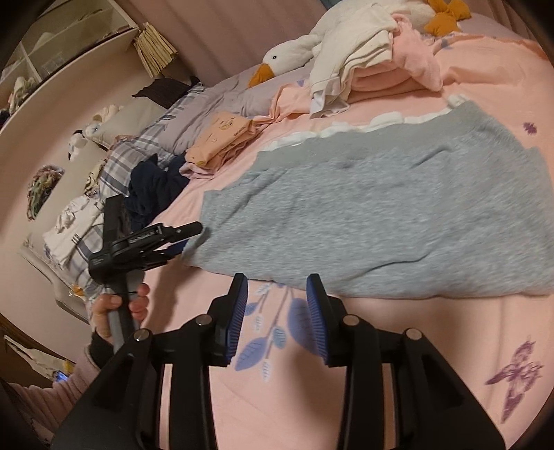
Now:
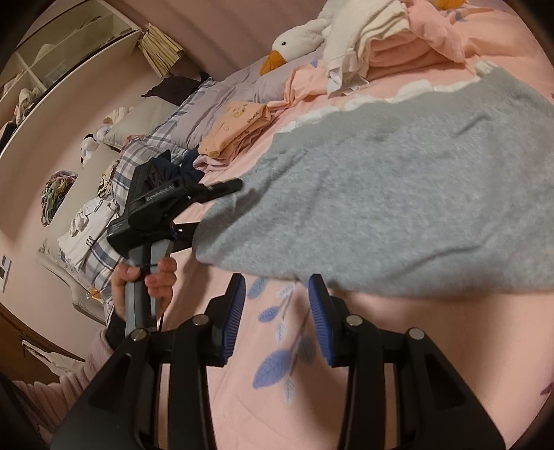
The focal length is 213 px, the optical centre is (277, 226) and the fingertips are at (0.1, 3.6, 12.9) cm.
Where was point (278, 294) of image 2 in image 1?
[256, 293]
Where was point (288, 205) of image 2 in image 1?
[267, 220]
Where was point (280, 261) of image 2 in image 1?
[259, 266]
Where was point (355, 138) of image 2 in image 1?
[326, 163]
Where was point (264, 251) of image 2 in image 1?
[245, 257]
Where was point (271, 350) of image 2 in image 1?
[250, 339]
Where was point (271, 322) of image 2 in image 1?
[251, 315]
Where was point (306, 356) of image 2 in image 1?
[279, 342]
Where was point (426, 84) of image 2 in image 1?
[397, 116]
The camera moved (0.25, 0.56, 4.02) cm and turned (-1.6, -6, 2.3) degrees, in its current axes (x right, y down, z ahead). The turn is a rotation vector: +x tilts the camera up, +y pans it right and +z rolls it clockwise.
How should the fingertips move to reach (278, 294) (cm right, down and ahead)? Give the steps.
Same point in image 1: (256, 293)
Lens distortion: small
With the camera's turn undone = (256, 293) rotated by (1.6, 6, -2.3) degrees = (281, 287)
Shift in y = 287 - 294 = -7 px, too small to triangulate
Depth ≈ 17.4 cm
Right of the camera ≈ 0.1 cm
Down from the camera ≈ 5.8 cm
Offset = (right, down, depth) - fingertips = (0.1, 5.8, 17.4) - (0.1, 3.6, 12.9) = (0.0, 2.2, 4.5) cm
Between the fingers? no
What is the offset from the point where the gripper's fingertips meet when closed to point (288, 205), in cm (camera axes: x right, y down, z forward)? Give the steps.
Same point in image 1: (267, 220)
Lens distortion: small
With the camera's turn undone = (267, 220) rotated by (1.6, 6, -2.3) degrees = (289, 214)
Shift in y = 214 - 205 = 9 px, too small to triangulate
Depth ≈ 19.7 cm
Right of the camera = (x - centre x) × depth / focal length = (288 - 277) × 19.7 / 213 = 1.0 cm
Down from the camera = (y - centre y) × depth / focal length = (205 - 226) × 19.7 / 213 = -1.9 cm
Offset = (right, down, depth) - fingertips = (1.0, -1.9, 19.7) - (0.1, 3.6, 12.9) = (0.9, -5.5, 6.8) cm
Between the fingers? no
